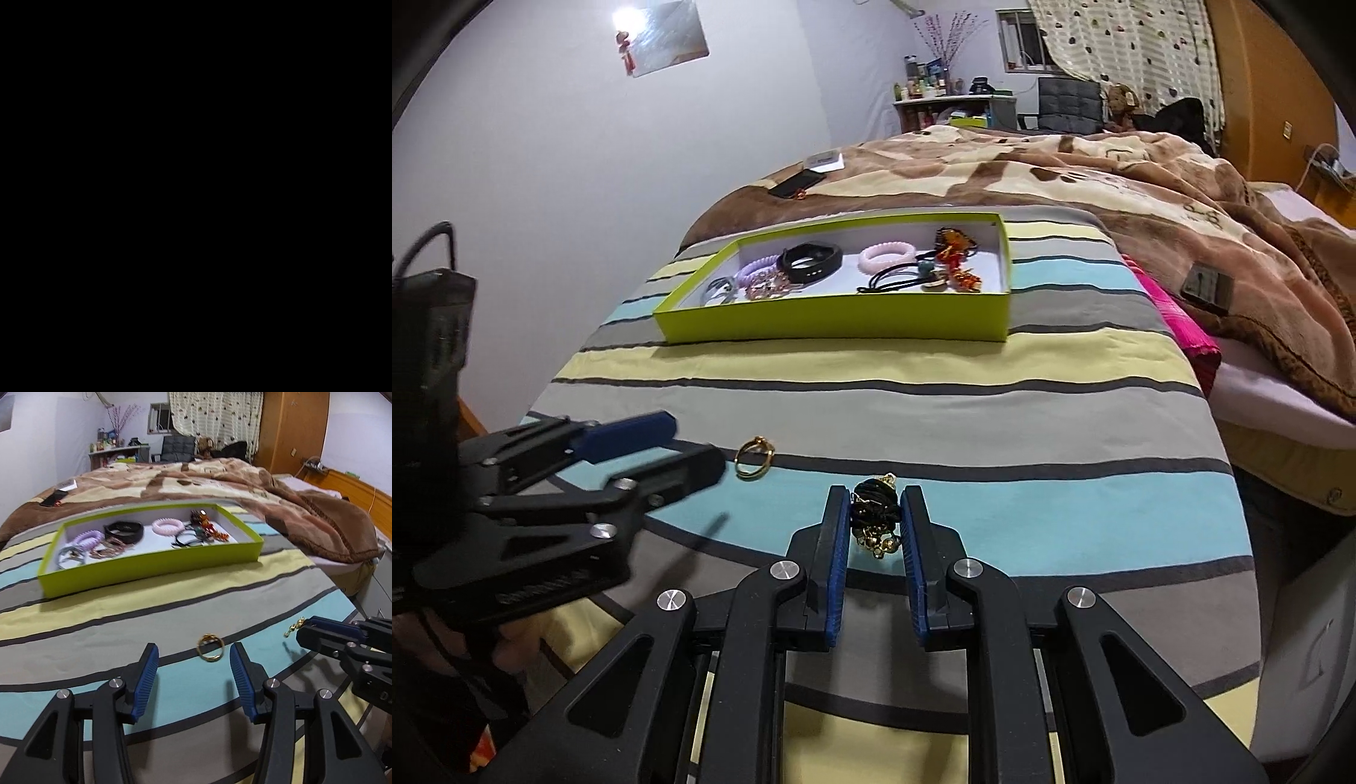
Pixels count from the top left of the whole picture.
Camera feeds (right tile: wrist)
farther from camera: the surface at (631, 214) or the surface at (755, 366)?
The surface at (631, 214).
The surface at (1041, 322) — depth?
211 millimetres.
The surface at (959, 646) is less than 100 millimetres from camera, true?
Yes.
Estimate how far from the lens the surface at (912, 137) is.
1191 millimetres.
